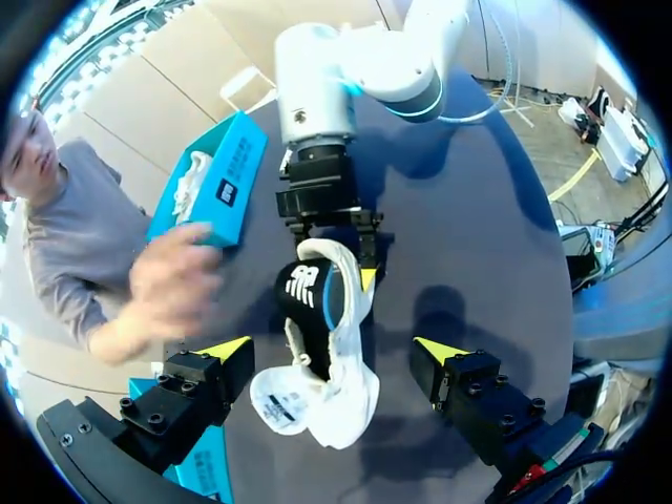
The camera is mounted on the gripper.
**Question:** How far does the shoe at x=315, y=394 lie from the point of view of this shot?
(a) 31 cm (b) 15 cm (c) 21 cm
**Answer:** c

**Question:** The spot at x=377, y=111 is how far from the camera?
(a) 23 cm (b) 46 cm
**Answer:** b

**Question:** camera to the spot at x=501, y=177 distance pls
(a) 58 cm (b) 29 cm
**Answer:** b

